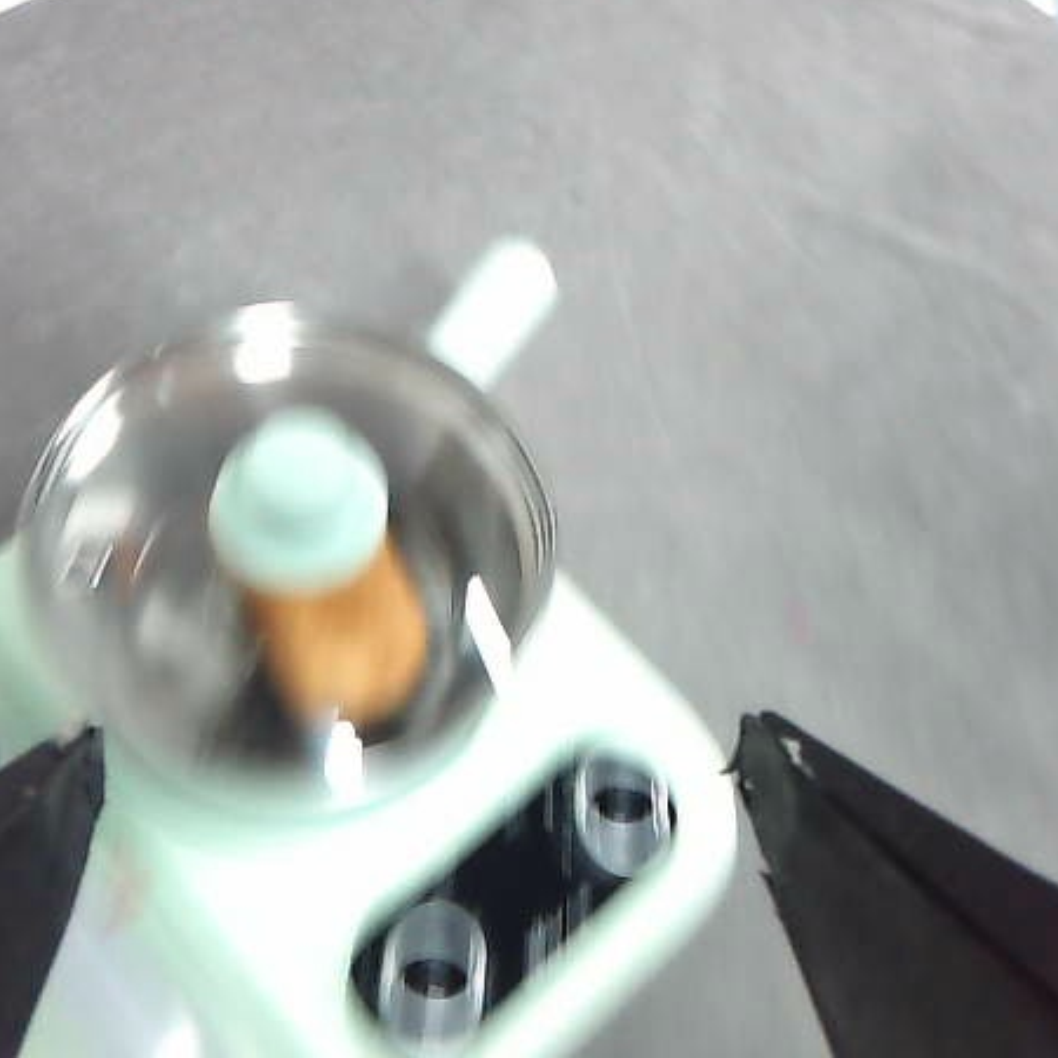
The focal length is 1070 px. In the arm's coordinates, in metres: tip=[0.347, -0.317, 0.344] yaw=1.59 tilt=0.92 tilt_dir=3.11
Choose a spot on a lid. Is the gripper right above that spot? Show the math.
Lid: at (285, 546)
Going straight down, the gripper lands at: (377, 1013)
Error right in the picture ≈ -0.030 m
Error up in the picture ≈ 0.102 m
Picture right, in the arm's axes = (cos(yaw), sin(yaw)) = (cos(1.59), sin(1.59)) = (-0.019, 1.000)
Picture up, in the arm's axes = (-sin(yaw), cos(yaw)) = (-1.000, -0.019)
Move = error right · picture right + error up · picture up = -0.030 · (-0.019, 1.000) + 0.102 · (-1.000, -0.019) = (-0.101, -0.032) m
Target = tip + move = (0.347, -0.317) + (-0.101, -0.032) = (0.246, -0.349) m
Length of the move = √((-0.101)² + (-0.032)²) = 0.106 m
Lined up (within 0.02 m)? 0.106 ≥ 0.02, so no
